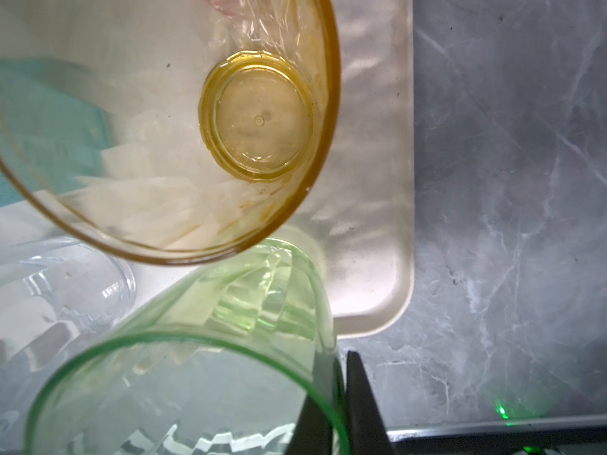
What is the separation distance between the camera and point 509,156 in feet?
0.45

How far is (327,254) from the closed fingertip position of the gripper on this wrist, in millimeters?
74

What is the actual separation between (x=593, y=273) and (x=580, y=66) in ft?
0.41

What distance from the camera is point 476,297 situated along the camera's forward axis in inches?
6.30

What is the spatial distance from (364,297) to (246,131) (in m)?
0.12

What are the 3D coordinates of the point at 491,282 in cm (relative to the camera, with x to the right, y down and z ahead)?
(12.5, 3.4, 15.6)

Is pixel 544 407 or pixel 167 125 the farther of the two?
pixel 544 407

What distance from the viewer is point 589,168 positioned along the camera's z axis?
13.2 cm

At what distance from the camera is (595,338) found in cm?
15.7

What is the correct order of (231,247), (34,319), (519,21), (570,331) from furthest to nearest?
1. (34,319)
2. (570,331)
3. (519,21)
4. (231,247)

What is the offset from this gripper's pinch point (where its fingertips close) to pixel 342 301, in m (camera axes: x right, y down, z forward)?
(0.015, -0.002, 0.073)

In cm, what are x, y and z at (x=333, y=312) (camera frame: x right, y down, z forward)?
(2.1, 5.3, 17.1)

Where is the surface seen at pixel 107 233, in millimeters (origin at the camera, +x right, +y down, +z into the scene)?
(-50, 1, 75)

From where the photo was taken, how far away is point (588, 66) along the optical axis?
0.395 feet

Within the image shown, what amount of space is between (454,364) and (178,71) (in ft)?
0.81

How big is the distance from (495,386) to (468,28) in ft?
0.74

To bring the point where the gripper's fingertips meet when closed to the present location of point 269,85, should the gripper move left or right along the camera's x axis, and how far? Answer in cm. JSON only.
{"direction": "left", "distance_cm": 3.0}

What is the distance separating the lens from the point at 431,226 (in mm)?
152

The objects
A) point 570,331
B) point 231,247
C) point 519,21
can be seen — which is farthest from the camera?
point 570,331

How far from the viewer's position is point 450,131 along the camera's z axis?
0.14m

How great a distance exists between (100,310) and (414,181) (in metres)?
0.22

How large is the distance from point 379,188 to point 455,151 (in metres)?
0.05

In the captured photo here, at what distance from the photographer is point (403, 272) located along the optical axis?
15.4 centimetres

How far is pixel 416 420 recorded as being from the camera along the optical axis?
189mm

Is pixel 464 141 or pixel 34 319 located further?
pixel 34 319

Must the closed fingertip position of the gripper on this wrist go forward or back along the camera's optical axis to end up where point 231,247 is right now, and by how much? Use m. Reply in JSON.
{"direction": "back", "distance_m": 0.026}
